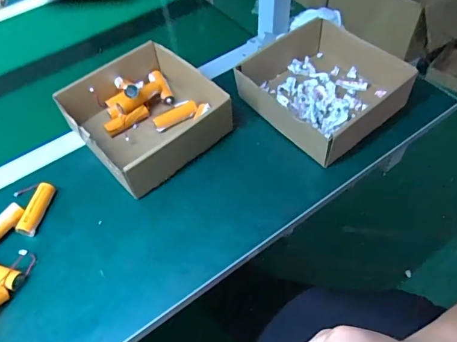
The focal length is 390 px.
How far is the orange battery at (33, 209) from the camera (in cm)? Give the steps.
Edge pixels: (49, 183), (23, 234)
Physical size ≈ 7.8 cm
Size in pixels = sqrt((49 - 23)^2 + (234 - 183)^2) = 57 px
Depth = focal length * physical size / size in pixels = 390 * 7.8 / 57 = 53.4 cm
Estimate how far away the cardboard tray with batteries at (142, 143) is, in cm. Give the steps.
Edge pixels: (91, 151), (199, 71)
Physical size ≈ 20.2 cm
Size in pixels = sqrt((199 - 91)^2 + (151 - 71)^2) = 134 px
Depth = focal length * physical size / size in pixels = 390 * 20.2 / 134 = 58.8 cm
